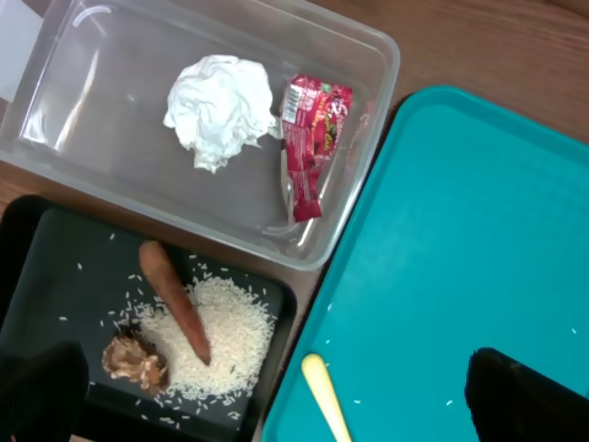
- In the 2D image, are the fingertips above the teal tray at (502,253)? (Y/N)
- N
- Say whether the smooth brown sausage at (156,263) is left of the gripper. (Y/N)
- Y
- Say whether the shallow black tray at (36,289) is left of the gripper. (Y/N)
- Y
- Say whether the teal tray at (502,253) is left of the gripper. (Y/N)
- N
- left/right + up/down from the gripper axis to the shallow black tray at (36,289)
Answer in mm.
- 234 mm left, then 153 mm down
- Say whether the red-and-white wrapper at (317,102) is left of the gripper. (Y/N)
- N
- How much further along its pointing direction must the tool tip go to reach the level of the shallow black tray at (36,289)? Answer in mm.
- 243 mm
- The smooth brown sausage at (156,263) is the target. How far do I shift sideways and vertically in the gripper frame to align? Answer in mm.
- 111 mm left, then 119 mm down
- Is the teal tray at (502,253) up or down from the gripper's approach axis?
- down
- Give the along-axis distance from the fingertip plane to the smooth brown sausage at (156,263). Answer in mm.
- 235 mm
